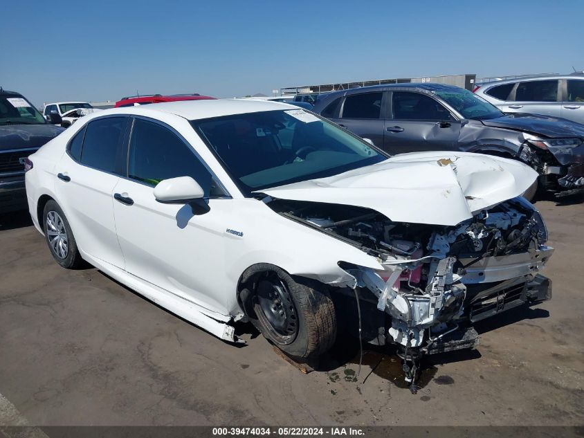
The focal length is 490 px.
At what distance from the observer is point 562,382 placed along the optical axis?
9.84ft

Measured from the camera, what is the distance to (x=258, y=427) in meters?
2.76

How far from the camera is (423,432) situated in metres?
2.63

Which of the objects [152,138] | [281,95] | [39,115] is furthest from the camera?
[281,95]

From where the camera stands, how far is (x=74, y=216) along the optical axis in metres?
4.64

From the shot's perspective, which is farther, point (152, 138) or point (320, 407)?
point (152, 138)

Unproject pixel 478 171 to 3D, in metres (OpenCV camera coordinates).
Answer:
(1.27, -0.32, 3.31)

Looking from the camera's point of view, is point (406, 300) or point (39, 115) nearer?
point (406, 300)

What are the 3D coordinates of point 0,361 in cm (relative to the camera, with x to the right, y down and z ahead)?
(-214, 104, 356)

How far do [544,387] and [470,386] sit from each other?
1.42 feet

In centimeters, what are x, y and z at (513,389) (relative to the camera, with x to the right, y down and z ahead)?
(134, 104, 295)

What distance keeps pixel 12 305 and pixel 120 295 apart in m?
0.96

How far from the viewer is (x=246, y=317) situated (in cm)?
342

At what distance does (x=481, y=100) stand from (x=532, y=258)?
524 centimetres

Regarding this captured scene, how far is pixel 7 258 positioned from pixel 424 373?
500 centimetres

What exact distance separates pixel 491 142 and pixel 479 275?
425 centimetres

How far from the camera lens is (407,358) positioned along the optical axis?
9.65 ft

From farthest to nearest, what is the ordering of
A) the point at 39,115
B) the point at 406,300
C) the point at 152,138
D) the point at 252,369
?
the point at 39,115
the point at 152,138
the point at 252,369
the point at 406,300

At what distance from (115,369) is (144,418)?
65 cm

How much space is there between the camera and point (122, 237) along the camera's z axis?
13.4ft

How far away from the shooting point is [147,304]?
4.37m

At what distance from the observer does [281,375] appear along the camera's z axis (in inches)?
127
